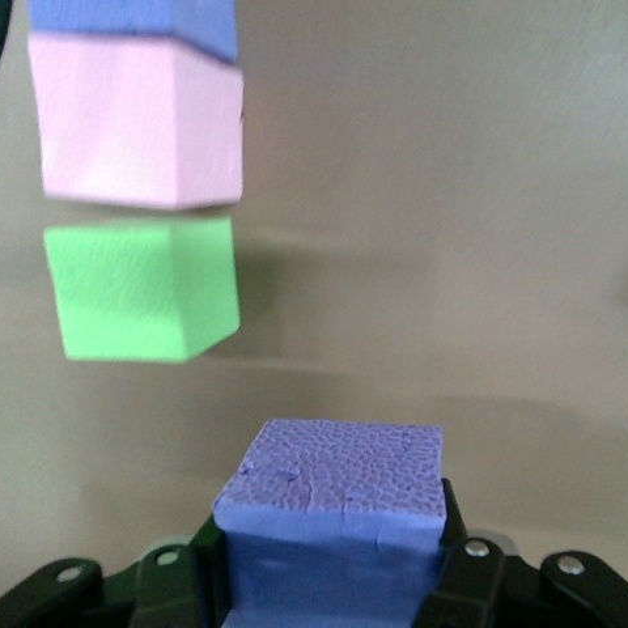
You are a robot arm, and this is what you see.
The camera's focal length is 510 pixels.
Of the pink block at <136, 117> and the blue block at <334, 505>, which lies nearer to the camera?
The blue block sits closer.

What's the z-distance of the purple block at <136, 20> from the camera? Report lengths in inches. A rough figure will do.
7in from the camera.

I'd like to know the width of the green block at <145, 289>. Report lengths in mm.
Best guess: 82mm.

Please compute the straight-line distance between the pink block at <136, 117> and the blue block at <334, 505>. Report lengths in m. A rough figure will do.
My estimate is 0.16m.

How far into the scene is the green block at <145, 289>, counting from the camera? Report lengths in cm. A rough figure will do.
22cm or so.

